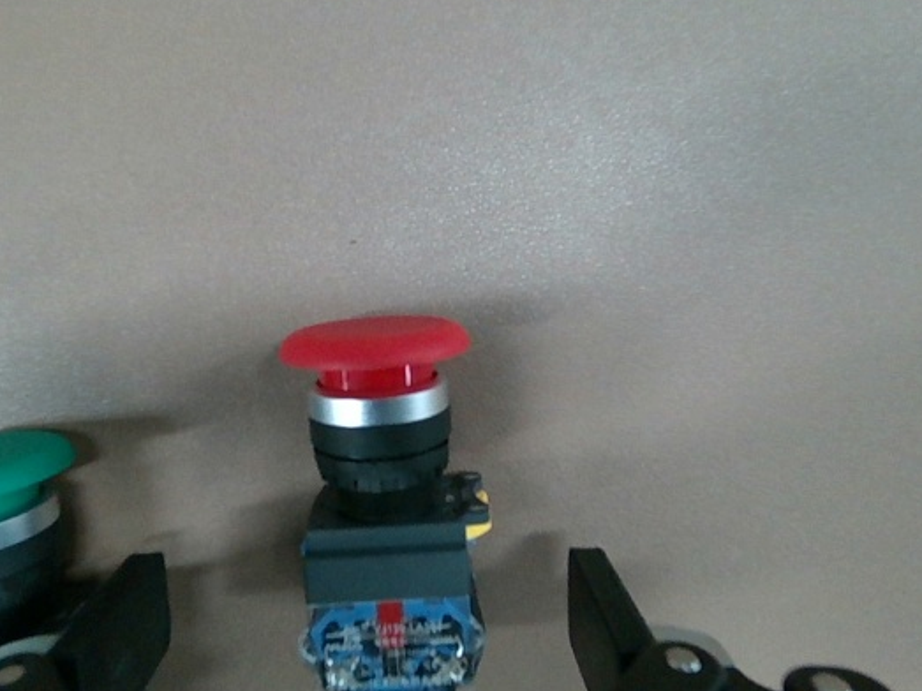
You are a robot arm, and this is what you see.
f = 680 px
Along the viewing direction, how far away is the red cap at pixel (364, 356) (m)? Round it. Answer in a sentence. Relative to the camera, the red cap at pixel (364, 356) sits at a depth of 0.14 m.
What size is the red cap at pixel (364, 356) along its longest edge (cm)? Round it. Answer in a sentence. The longest visible dimension of the red cap at pixel (364, 356) is 4 cm.
